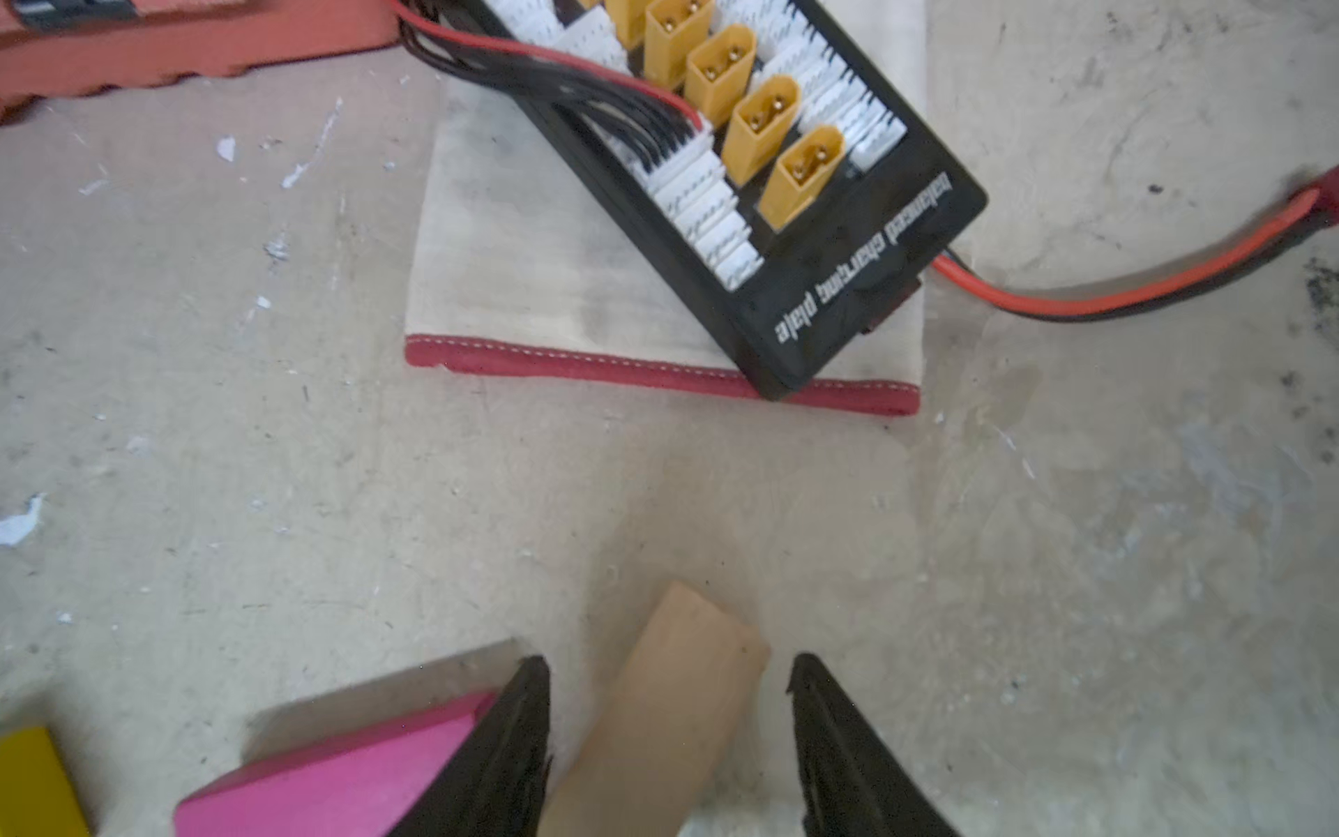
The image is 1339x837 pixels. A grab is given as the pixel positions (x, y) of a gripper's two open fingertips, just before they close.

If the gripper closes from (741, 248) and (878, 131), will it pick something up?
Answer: Yes

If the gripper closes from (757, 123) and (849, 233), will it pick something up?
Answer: No

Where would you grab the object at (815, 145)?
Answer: [[756, 230], [845, 126]]

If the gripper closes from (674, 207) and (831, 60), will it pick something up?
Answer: Yes

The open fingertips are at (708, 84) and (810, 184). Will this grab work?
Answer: No

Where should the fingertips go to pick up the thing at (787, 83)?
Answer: [[689, 198], [823, 73]]

